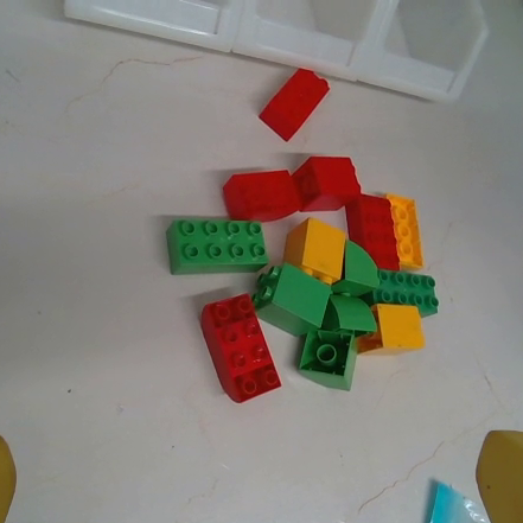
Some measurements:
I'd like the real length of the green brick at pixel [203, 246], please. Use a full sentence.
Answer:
End to end, the green brick at pixel [203, 246] spans about 6.3 centimeters.
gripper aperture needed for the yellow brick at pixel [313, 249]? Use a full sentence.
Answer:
Width-wise, the yellow brick at pixel [313, 249] comes in at 4.3 centimeters.
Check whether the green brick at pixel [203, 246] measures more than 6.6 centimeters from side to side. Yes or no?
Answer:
no
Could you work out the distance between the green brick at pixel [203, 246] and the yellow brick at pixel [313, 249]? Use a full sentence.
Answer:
In the real scene, the green brick at pixel [203, 246] and the yellow brick at pixel [313, 249] are separated by 7.7 centimeters, point to point.
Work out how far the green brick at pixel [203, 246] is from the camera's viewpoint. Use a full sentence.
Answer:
The range from the camera to the green brick at pixel [203, 246] is 29.8 centimeters.
